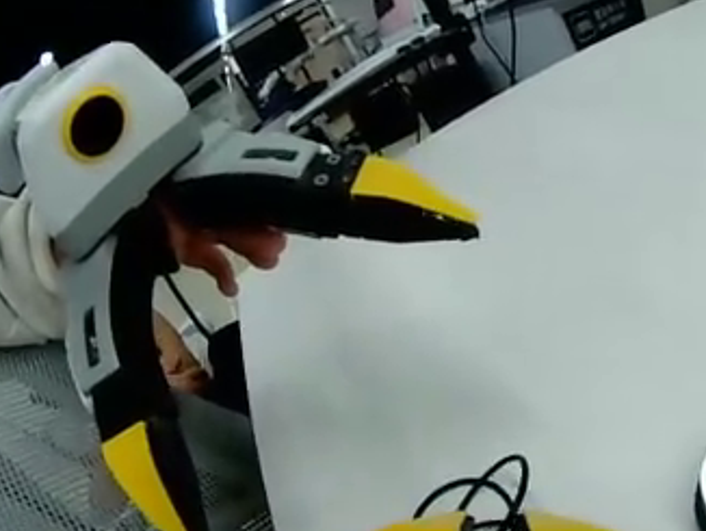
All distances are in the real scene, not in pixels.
how far is it the spot at <618, 107> to the spot at <639, 74>
Reply in plain English. A string stretched from the spot at <618, 107> to the spot at <639, 74> would measure 9.2 centimeters.
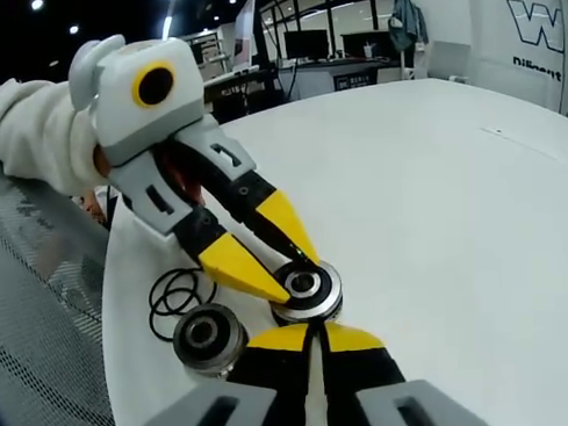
how far is it the spot at <130, 230> to the spot at <156, 298>
Reply in plain English. A string stretched from the spot at <130, 230> to the spot at <156, 298> would measure 13.1 centimeters.
